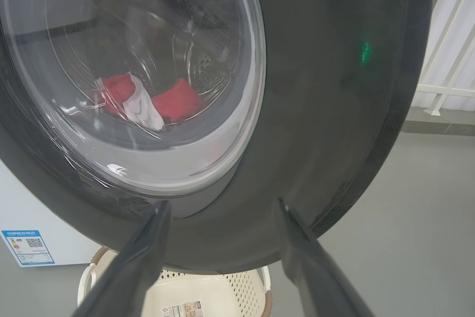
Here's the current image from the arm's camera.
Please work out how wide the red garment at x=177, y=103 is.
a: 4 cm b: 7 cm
b

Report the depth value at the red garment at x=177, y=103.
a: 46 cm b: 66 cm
a

